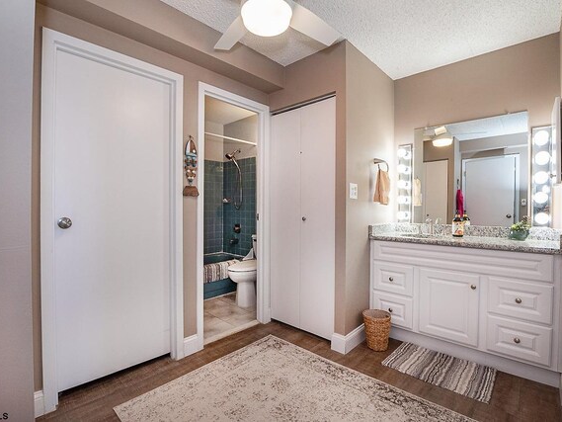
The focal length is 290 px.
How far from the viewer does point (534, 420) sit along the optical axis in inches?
59.1

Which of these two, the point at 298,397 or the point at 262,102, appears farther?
the point at 262,102

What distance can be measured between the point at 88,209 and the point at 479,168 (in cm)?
303

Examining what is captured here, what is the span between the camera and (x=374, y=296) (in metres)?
2.50

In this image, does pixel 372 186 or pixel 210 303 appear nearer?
pixel 372 186

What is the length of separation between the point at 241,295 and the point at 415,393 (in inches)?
75.1

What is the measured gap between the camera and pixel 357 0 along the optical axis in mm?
1782

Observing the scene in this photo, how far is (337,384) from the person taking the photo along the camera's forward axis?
1.79 meters

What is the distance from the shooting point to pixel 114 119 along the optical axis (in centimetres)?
181

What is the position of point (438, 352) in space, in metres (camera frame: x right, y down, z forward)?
(1.21, 1.09, 2.21)

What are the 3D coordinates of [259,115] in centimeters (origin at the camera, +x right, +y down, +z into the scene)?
(-21, -91, 271)

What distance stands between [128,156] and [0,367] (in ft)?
4.37

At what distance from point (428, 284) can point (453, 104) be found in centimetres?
161

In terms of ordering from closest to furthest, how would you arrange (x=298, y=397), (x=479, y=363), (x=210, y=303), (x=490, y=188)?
(x=298, y=397) < (x=479, y=363) < (x=490, y=188) < (x=210, y=303)

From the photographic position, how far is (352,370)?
1.96 meters

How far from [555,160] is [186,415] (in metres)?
2.73

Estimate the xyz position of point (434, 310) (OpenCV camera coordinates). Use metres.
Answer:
(1.17, 0.76, 2.19)

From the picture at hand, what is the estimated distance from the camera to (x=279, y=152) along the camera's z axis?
271cm

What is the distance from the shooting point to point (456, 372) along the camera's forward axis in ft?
6.38

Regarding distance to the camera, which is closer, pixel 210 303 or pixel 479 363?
pixel 479 363

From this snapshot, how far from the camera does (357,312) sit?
2.36 metres

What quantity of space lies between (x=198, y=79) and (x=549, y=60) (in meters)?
2.62

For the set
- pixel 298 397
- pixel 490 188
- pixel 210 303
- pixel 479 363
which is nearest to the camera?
pixel 298 397
